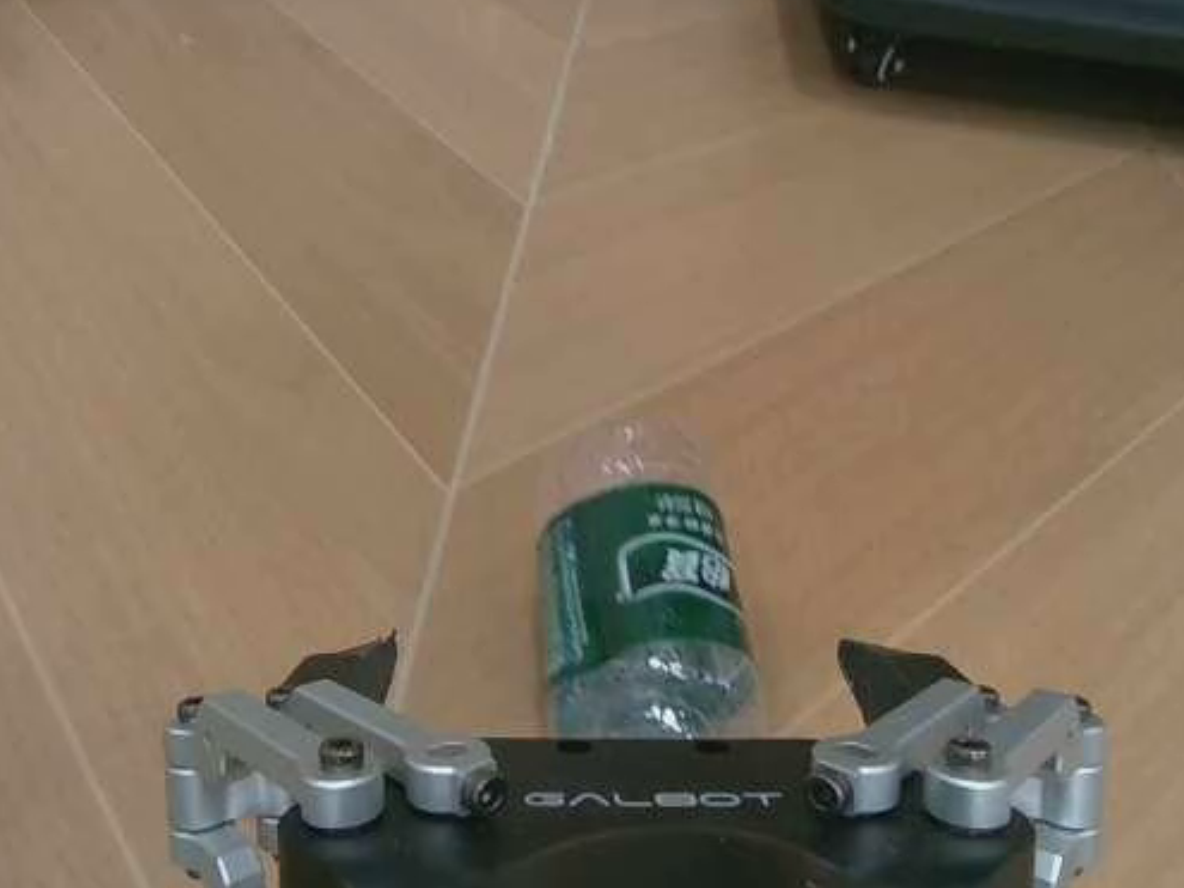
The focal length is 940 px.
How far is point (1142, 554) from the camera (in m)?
0.365
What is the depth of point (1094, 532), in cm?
37.0
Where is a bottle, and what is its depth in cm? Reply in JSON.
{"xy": [647, 645], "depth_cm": 22.8}
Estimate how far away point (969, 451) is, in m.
0.394
